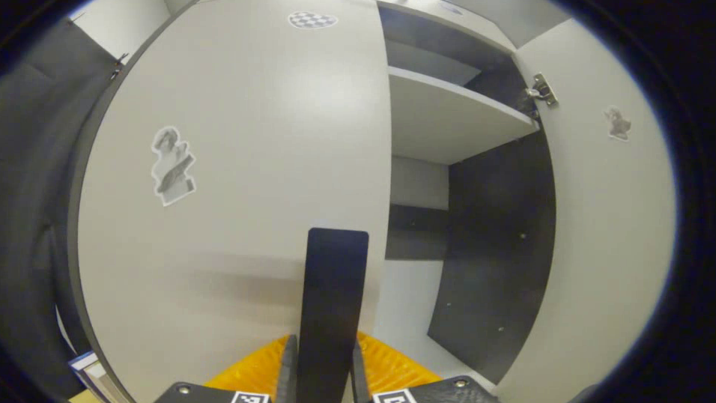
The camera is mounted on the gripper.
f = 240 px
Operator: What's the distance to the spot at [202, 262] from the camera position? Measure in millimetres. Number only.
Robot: 129
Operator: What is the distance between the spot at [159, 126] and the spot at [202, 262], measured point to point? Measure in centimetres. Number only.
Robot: 12.5
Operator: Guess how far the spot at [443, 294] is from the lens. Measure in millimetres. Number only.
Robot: 458
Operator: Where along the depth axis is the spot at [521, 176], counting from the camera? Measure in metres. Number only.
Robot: 0.312
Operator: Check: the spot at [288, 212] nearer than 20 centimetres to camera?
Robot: yes
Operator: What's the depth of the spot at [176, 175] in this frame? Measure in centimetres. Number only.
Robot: 12.9
